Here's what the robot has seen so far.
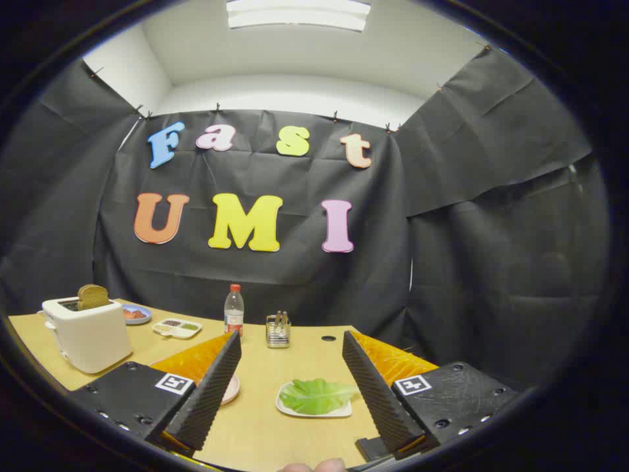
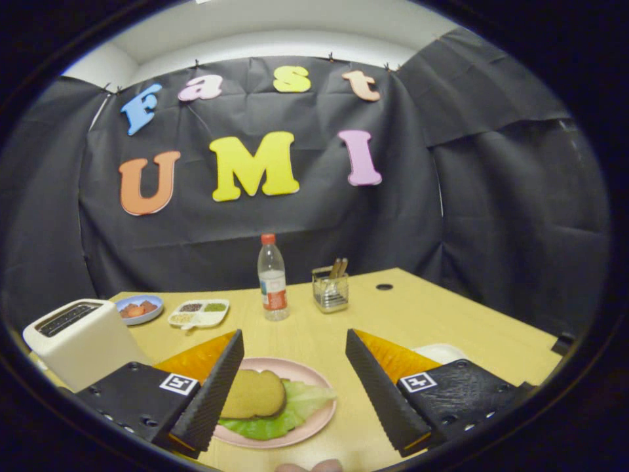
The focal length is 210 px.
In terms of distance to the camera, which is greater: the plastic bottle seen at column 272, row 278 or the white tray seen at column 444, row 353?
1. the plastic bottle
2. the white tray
1.
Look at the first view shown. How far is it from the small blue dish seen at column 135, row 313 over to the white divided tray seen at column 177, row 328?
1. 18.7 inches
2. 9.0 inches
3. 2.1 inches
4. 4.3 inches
2.
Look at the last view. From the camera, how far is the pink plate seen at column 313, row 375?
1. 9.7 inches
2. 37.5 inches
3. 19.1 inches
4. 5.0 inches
1.
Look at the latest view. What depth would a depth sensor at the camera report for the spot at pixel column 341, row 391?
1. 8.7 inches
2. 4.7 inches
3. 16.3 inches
1.
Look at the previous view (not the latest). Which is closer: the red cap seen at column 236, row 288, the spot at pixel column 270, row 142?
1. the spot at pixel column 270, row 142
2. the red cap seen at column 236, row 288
2.
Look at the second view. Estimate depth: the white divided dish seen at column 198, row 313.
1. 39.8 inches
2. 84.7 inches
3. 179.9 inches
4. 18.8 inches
4.
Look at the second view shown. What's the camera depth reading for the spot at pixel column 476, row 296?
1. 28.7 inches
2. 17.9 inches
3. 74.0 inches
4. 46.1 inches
1.
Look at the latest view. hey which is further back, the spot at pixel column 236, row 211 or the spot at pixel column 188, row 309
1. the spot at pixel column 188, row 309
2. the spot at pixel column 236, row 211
2.
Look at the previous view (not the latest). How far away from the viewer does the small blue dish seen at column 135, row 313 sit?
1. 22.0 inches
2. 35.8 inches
1.
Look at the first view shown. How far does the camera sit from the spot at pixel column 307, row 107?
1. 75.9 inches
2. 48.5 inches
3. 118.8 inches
2.
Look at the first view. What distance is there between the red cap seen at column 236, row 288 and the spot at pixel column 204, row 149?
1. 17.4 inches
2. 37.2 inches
2.
